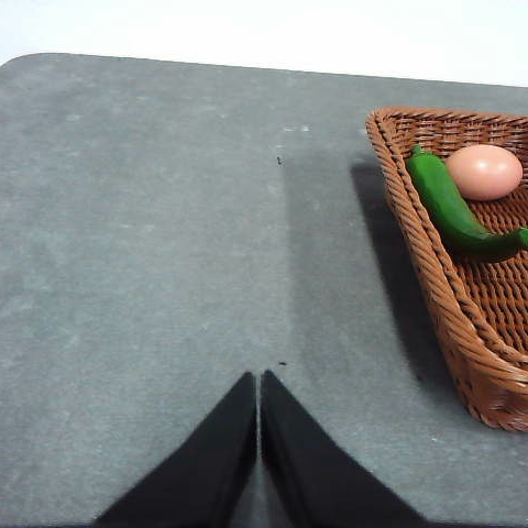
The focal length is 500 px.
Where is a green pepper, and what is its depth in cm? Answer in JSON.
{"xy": [464, 235], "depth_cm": 32.6}
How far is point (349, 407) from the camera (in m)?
0.25
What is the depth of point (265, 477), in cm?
21.7
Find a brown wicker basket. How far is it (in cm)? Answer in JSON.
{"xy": [518, 321], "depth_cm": 29.0}
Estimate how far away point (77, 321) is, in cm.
28.0
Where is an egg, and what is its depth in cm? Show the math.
Position in the image: (486, 171)
Opposite edges: (473, 145), (499, 197)
Span in pixels = sqrt((499 - 473)^2 + (197 - 145)^2) = 58 px
Physical span ≈ 4.4 cm
Distance = focal length * physical span / span in pixels = 500 * 4.4 / 58 = 37.9 cm
